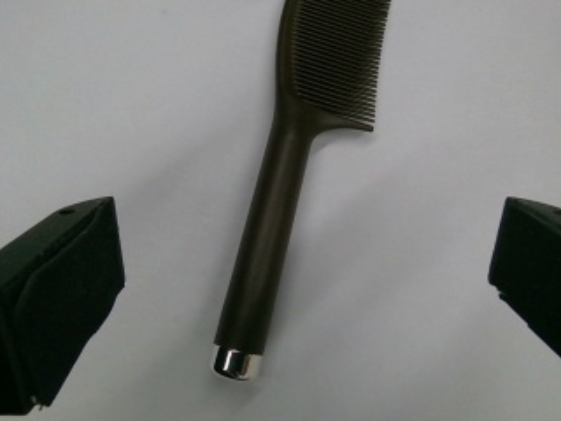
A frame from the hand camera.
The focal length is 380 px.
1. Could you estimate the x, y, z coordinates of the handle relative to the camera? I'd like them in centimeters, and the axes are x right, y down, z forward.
-0.8, 1.8, 14.6
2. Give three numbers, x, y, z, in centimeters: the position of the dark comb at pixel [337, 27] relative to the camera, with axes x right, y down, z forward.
2.7, -9.1, 18.8
